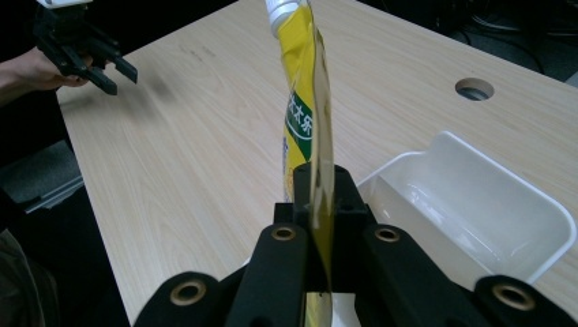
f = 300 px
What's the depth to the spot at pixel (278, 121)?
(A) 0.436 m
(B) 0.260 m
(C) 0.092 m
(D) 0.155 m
A
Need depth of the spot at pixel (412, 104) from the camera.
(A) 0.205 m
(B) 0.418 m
B
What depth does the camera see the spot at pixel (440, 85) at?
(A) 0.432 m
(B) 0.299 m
A
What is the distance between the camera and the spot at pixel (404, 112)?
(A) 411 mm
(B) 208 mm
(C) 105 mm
A
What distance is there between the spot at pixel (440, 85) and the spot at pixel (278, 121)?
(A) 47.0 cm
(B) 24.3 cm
B
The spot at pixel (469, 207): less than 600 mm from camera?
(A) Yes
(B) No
A
